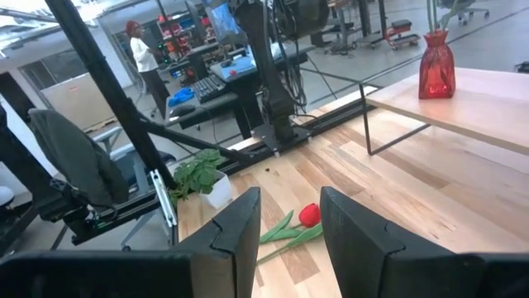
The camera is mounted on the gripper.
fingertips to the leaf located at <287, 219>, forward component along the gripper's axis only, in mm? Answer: about 361 mm
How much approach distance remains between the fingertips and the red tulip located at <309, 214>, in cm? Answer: about 33.2 cm
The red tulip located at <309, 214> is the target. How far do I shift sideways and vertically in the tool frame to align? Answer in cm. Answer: right: 7.1 cm, down: 23.3 cm
